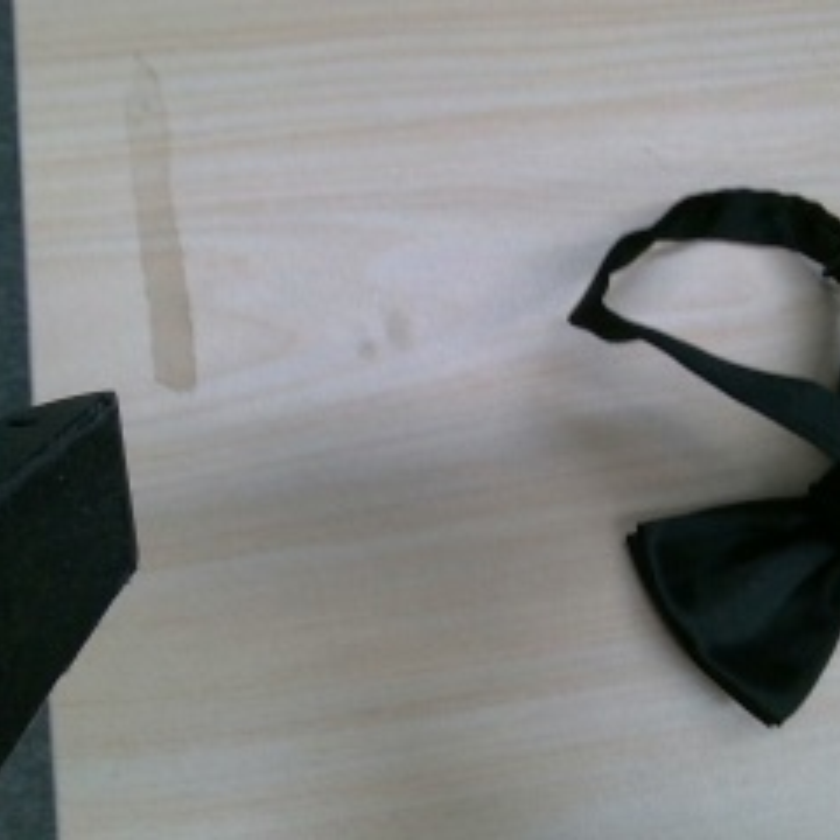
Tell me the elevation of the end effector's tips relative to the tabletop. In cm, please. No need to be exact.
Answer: I'd estimate 6 cm.
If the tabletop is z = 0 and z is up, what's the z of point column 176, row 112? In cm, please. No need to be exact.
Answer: It's 0 cm up.
